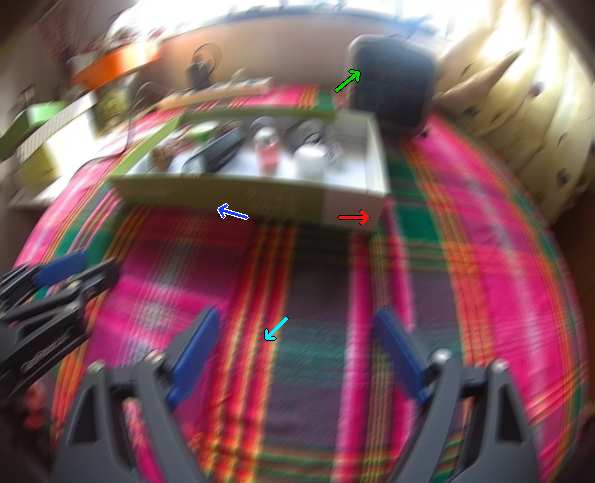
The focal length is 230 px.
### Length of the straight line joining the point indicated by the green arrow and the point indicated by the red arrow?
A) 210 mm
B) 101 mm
A

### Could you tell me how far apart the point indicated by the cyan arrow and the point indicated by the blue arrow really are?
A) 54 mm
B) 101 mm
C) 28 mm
B

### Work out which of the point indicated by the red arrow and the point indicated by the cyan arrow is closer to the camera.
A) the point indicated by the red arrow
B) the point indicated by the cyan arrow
B

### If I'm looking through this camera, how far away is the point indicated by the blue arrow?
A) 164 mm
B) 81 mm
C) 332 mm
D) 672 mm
A

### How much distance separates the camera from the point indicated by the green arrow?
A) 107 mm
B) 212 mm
B

